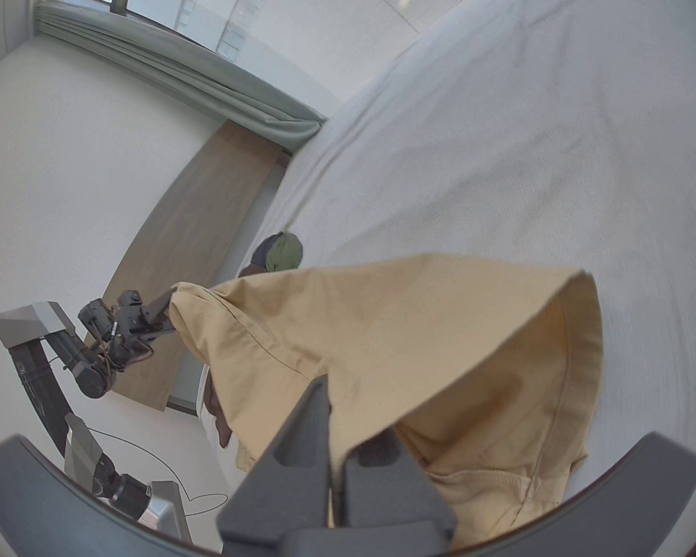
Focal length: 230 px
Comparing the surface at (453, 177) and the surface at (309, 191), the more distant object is the surface at (309, 191).
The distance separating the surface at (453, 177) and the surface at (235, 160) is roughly 1.22 meters.
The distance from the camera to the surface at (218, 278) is 0.93 meters.
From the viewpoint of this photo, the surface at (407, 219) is 0.26 meters away.
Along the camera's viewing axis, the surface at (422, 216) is 0.25 meters out.
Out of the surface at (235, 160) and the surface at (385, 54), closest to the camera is the surface at (385, 54).
